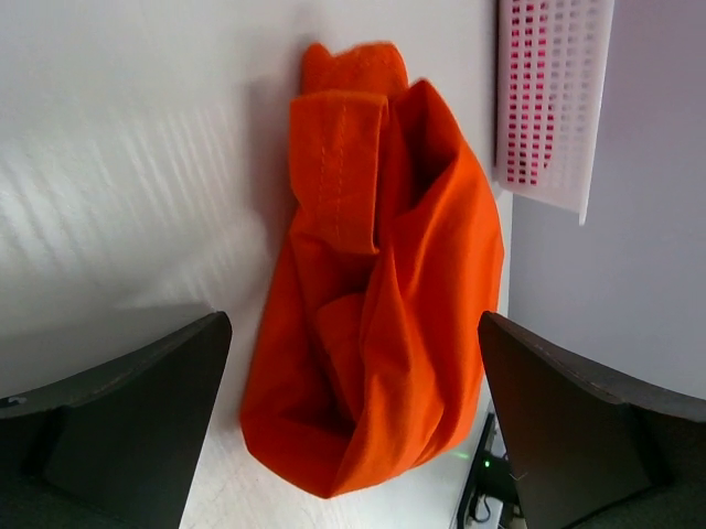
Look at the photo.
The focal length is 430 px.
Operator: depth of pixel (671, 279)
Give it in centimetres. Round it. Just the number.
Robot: 70
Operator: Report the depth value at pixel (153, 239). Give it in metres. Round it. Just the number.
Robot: 0.12
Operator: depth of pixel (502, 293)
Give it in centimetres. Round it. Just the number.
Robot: 73
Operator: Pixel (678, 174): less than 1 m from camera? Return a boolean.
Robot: True
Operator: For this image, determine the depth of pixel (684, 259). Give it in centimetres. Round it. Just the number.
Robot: 68
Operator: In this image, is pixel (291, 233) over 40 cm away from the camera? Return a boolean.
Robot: False
